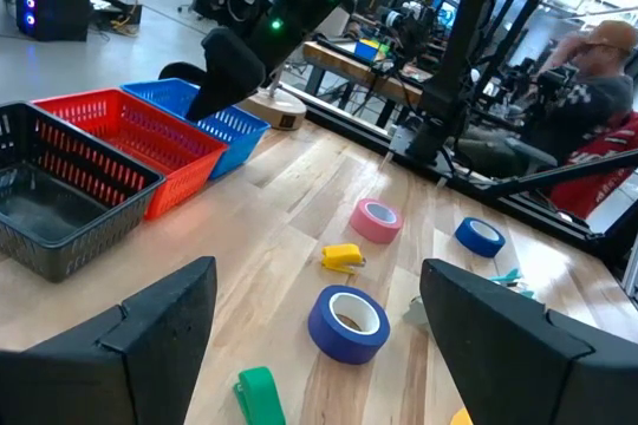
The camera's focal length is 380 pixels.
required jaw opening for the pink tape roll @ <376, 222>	6 cm
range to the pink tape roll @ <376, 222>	45 cm
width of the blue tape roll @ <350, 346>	6 cm
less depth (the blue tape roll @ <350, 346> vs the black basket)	the blue tape roll
